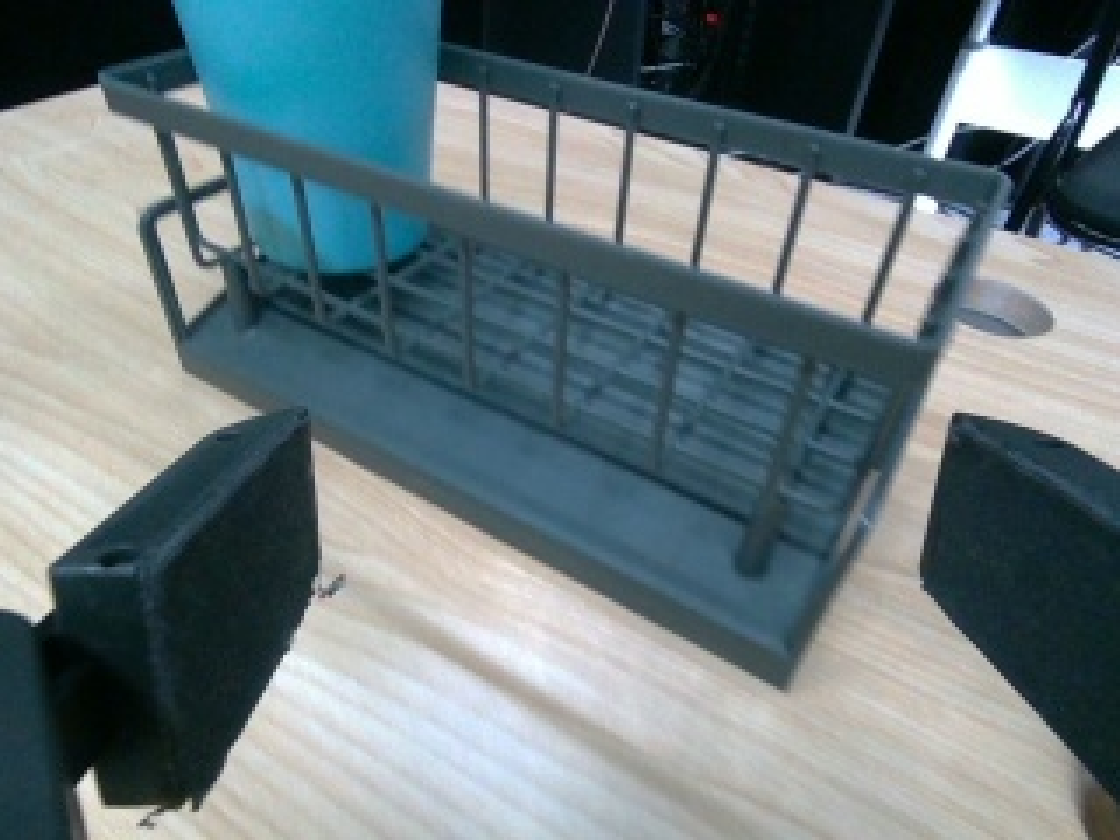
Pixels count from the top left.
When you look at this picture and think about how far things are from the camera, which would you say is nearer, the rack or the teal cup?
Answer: teal cup
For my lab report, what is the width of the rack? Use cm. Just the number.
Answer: 13.4
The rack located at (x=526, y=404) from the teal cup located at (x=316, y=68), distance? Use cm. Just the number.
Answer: 10.8
